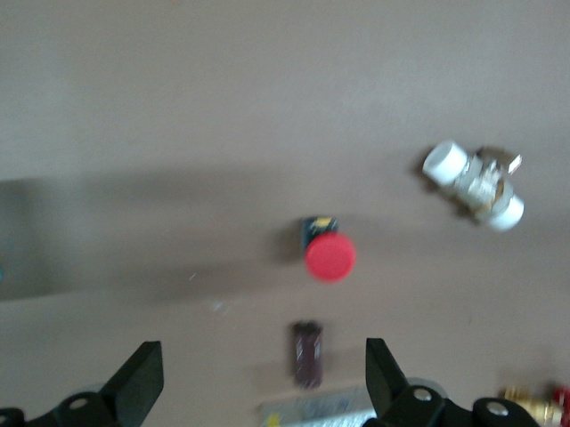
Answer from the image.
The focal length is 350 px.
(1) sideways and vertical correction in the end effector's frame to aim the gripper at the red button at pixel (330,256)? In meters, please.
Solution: 0.043 meters right and 0.023 meters up.
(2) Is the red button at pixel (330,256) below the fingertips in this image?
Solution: No.
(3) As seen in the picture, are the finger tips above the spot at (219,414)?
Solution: Yes.
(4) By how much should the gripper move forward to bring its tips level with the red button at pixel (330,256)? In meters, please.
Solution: 0.104 meters forward.
